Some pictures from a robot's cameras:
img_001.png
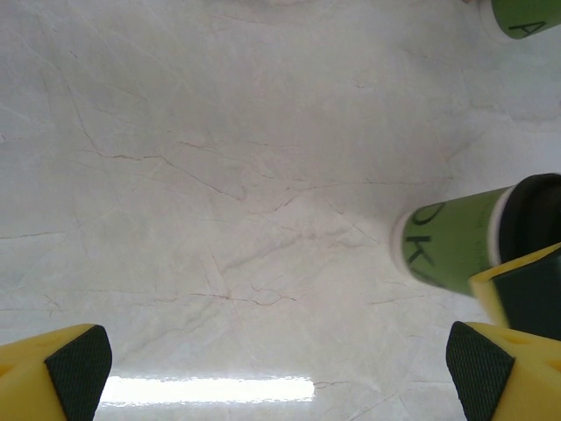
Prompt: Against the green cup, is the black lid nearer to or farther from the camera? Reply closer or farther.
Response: closer

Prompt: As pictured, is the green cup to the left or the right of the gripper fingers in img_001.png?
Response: right

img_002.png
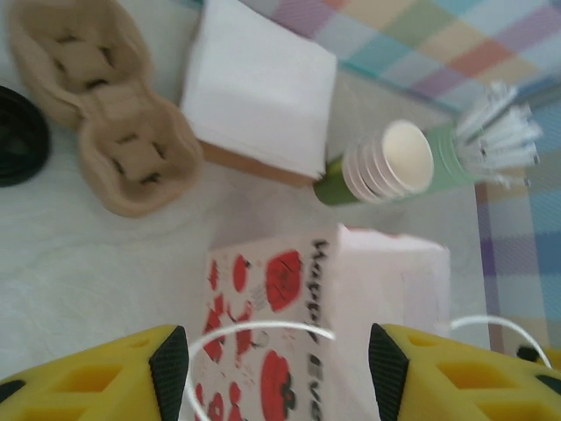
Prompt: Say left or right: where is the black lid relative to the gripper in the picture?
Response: left

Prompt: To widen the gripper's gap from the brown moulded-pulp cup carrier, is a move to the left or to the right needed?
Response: right

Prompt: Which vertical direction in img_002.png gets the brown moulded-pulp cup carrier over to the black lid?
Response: down

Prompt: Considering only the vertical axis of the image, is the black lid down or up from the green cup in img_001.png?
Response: down

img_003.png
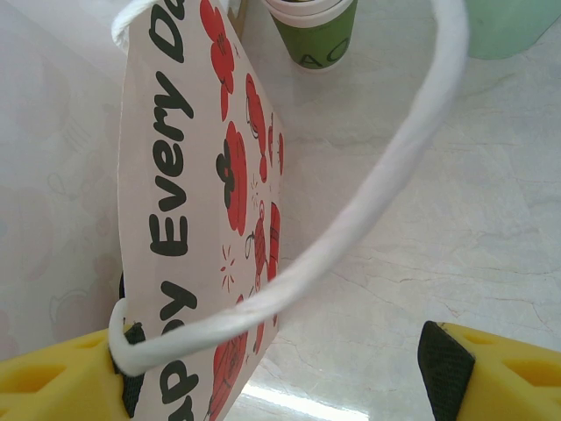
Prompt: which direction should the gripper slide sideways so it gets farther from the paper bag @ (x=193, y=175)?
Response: right

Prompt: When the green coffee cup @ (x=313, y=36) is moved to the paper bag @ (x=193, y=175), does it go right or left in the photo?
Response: left

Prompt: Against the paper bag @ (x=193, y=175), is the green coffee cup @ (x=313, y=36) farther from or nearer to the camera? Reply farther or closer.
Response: farther

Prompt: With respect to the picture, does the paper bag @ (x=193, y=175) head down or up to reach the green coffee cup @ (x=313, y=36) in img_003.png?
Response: up

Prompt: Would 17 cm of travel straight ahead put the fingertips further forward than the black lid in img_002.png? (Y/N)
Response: N.

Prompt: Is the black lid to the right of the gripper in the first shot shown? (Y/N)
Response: Y.

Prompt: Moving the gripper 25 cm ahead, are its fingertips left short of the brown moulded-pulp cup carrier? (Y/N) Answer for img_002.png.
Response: Y.

